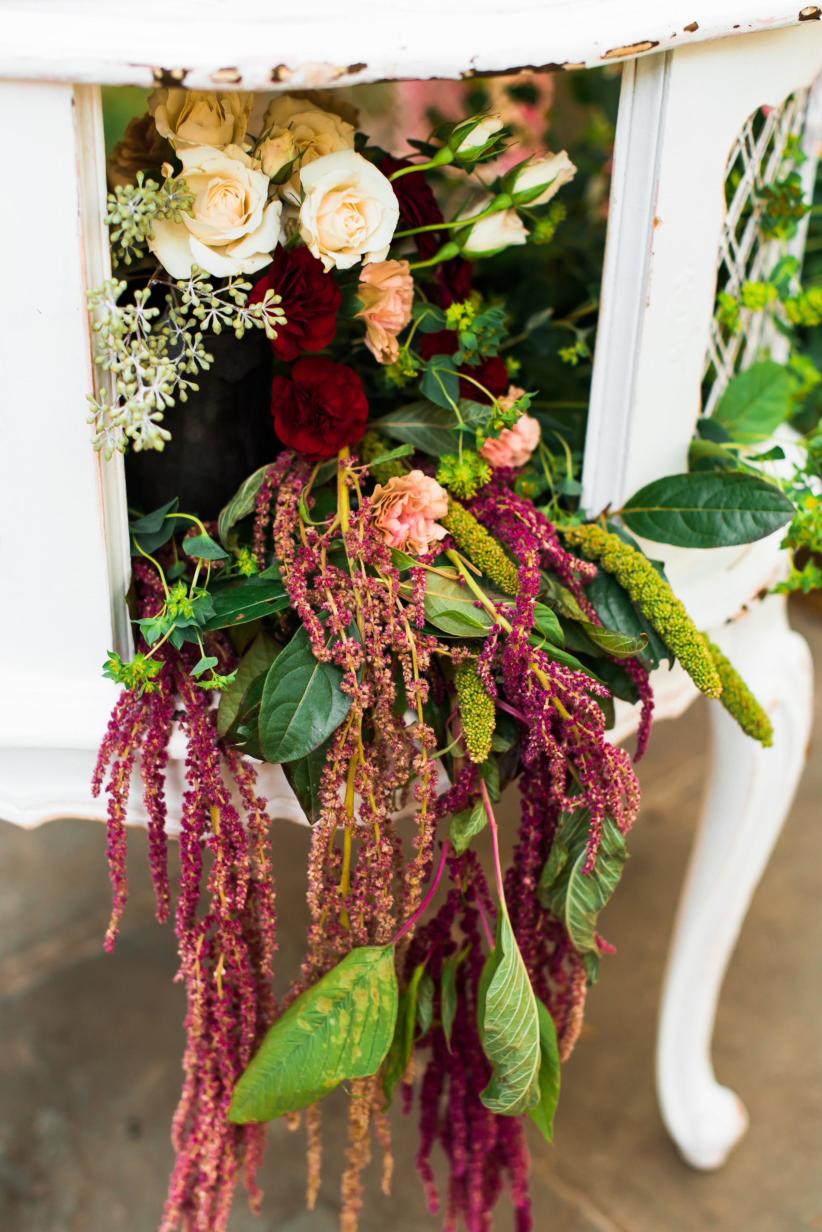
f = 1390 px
Going straight from the large green leaf at <510, 1028> to the peach carnation at <385, 306> covers 370 mm.
The estimated depth of the dark red carnation at <300, 302> from the camera is 675 mm.
By my estimate, the peach carnation at <385, 306> is 720 mm from the camera.
The large green leaf at <510, 1028> sits 679 mm from the camera.
The picture puts pixel <108, 721> at a depth of 692 mm.
The picture puts pixel <482, 4> at a depth of 607 mm.
Pixel <32, 772> appears at a camera distance of 737 mm.
